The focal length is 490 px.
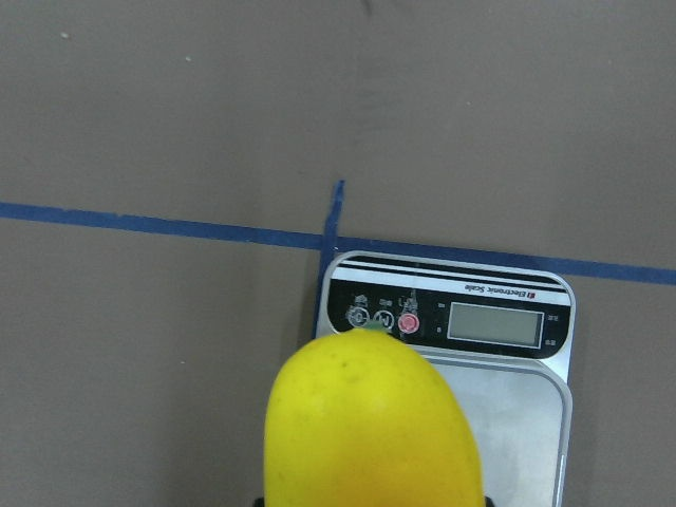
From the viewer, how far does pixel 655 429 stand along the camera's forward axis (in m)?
0.306

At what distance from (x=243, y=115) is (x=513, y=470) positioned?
26.5cm

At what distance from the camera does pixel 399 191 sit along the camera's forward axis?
0.307 m

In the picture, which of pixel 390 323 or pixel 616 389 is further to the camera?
pixel 616 389

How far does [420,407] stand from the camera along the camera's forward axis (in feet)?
0.500

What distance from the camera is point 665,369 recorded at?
1.003 ft

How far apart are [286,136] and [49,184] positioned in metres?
0.154

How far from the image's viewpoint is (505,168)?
30.7 cm

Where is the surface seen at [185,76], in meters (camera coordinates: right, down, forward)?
(-0.096, -0.113, 0.309)

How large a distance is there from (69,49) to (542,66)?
299mm

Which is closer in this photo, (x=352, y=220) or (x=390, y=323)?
(x=390, y=323)

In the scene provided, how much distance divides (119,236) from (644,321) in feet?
1.096

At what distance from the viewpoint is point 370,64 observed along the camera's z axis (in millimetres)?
308

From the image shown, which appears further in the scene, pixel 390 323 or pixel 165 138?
pixel 165 138

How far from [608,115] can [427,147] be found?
11.5 cm

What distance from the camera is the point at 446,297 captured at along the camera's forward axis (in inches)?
11.17

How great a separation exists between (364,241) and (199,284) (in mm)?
108

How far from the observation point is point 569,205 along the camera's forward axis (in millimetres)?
306

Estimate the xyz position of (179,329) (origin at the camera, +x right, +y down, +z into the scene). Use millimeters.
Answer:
(-100, 46, 310)

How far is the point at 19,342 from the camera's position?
312 mm

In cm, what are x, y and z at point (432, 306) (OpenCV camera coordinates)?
(5.5, 3.0, 28.4)
